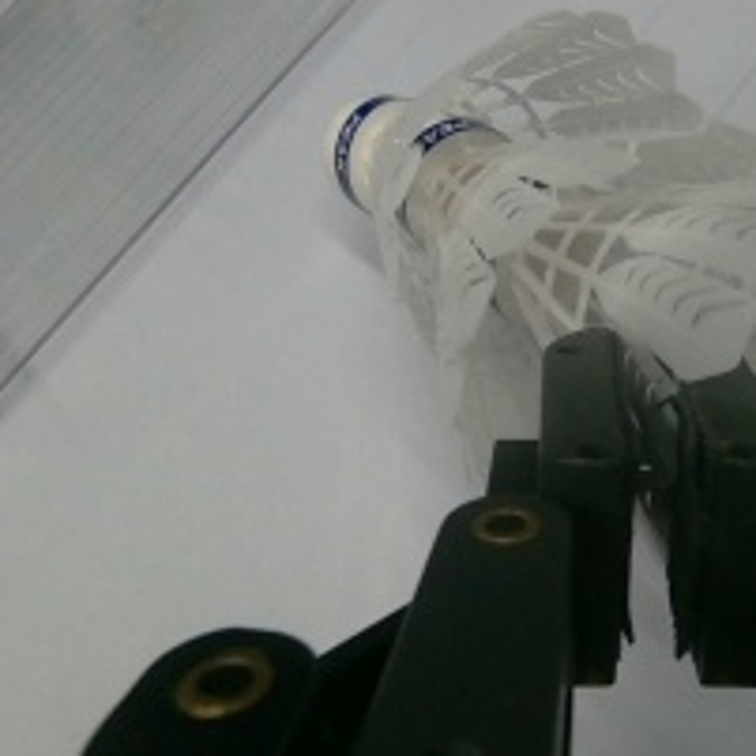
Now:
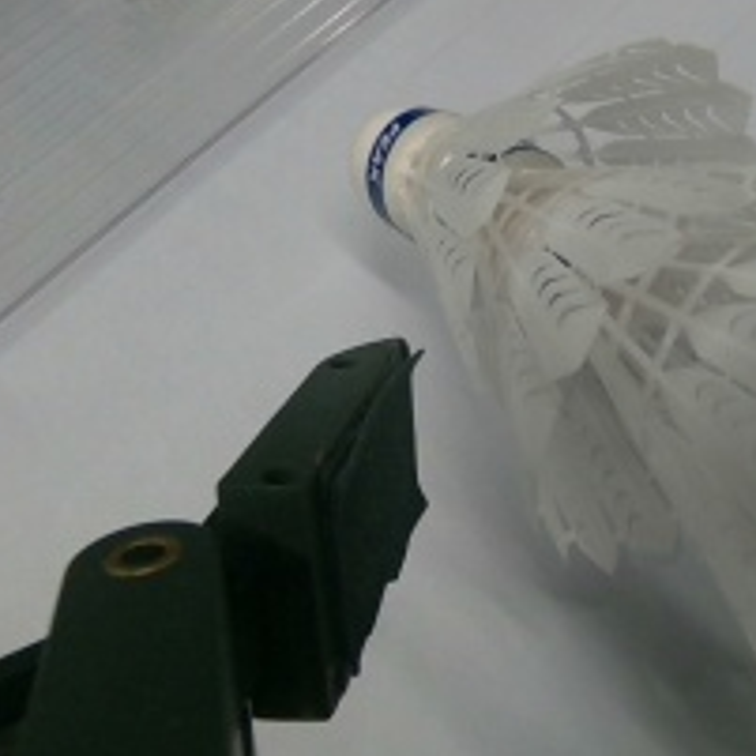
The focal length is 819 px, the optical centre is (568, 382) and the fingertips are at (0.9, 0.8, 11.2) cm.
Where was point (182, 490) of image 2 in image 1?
[205, 479]
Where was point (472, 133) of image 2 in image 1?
[413, 120]
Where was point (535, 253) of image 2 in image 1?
[455, 232]
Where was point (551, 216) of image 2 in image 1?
[471, 195]
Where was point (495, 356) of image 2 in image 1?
[435, 329]
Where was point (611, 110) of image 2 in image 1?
[550, 81]
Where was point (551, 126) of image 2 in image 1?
[497, 102]
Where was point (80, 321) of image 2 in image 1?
[115, 331]
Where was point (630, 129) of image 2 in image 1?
[571, 97]
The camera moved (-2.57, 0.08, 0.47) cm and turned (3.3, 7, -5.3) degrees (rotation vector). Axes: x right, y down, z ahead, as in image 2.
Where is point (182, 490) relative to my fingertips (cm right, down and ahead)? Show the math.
Same point in image 1: (205, 479)
Lens distortion: small
Without the rotation = (205, 479) rotated by (-3.3, -7, 5.3) degrees = (64, 494)
Disparity in x = 64 - 182 = -118 px
Pixels from centre = 64 - 568 = -504 px
Depth = (focal length * move right - pixels from centre * move ahead) / disparity = (819 * (-2.57) - (-504) * 0.47) / (-118) = (-2104.83 - (-236.88)) / (-118) = -1867.95 / (-118) = 15.8 cm
Right of the camera = (x - centre x) * depth / focal length = (182 - 568) * 15.8 / 819 = -7.4 cm
Down from the camera = (y - centre y) * depth / focal length = (490 - 382) * 15.8 / 819 = 2.1 cm
Offset = (right, down, depth) - fingertips = (-7.4, 2.1, 15.8) - (0.9, 0.8, 11.2) = (-8.3, 1.3, 4.6) cm
Would the fingertips close on that exact spot? no
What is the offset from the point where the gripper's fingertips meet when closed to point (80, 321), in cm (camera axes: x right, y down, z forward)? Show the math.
Same point in image 1: (115, 331)
Lens distortion: small
Without the rotation = (115, 331) rotated by (-3.3, -7, 5.3) degrees = (-19, 326)
Disparity in x = -19 - 80 = -99 px
Pixels from centre = -19 - 568 = -587 px
Depth = (focal length * move right - pixels from centre * move ahead) / disparity = (819 * (-2.57) - (-587) * 0.47) / (-99) = (-2104.83 - (-275.89)) / (-99) = -1828.94 / (-99) = 18.5 cm
Right of the camera = (x - centre x) * depth / focal length = (80 - 568) * 18.5 / 819 = -11.0 cm
Down from the camera = (y - centre y) * depth / focal length = (321 - 382) * 18.5 / 819 = -1.4 cm
Offset = (right, down, depth) - fingertips = (-11.0, -1.4, 18.5) - (0.9, 0.8, 11.2) = (-11.9, -2.2, 7.3) cm
Would the fingertips close on that exact spot? no
